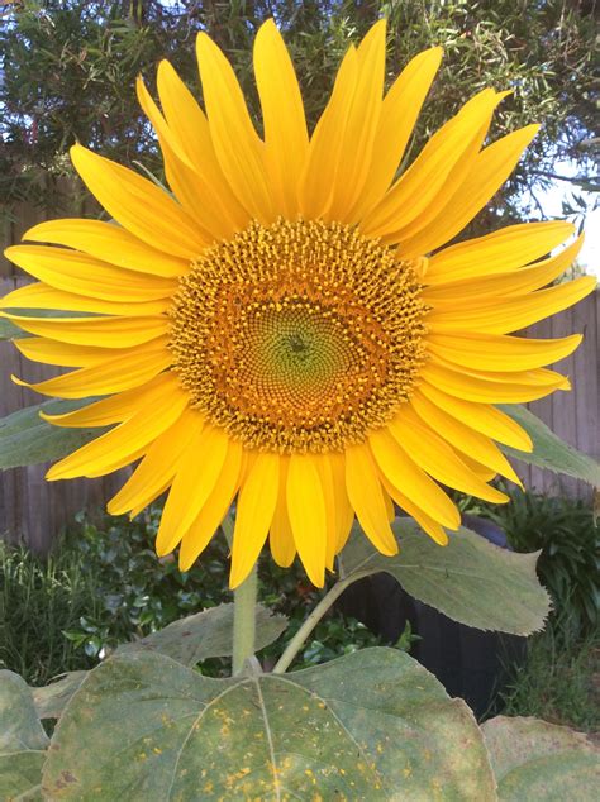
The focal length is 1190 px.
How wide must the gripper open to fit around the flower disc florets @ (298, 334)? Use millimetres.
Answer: 116 mm
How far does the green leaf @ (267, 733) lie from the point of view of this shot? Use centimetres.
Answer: 49.8 cm
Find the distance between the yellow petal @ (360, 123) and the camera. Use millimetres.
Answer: 530 mm
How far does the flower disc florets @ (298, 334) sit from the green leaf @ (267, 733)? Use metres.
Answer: 0.214 m
